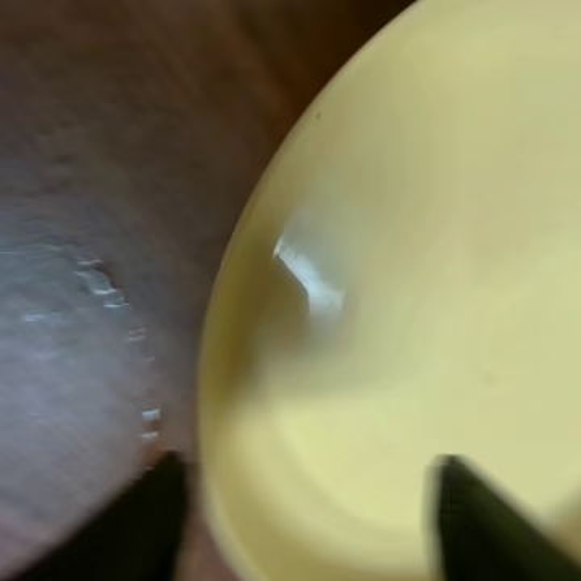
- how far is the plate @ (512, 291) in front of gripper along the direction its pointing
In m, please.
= 0.064
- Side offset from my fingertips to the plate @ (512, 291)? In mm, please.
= 58 to the right
